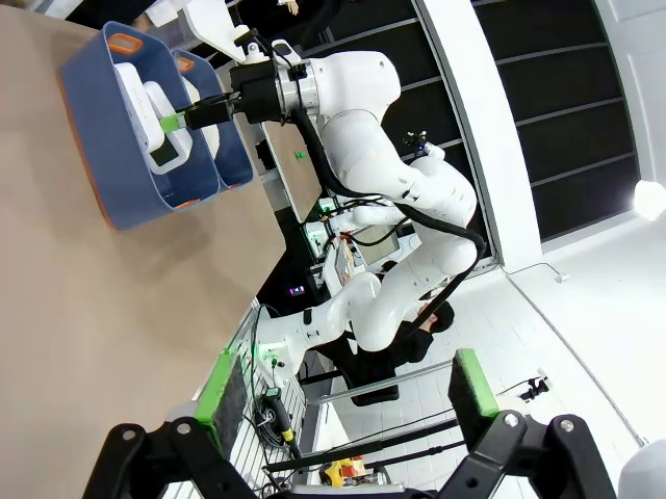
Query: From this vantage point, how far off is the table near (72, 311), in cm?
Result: 32.5 cm
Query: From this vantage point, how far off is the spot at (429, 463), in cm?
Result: 229.8 cm
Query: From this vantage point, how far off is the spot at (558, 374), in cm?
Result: 249.1 cm
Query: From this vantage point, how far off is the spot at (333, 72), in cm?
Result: 48.1 cm
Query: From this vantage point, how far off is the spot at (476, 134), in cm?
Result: 388.1 cm
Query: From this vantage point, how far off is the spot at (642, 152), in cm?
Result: 350.1 cm
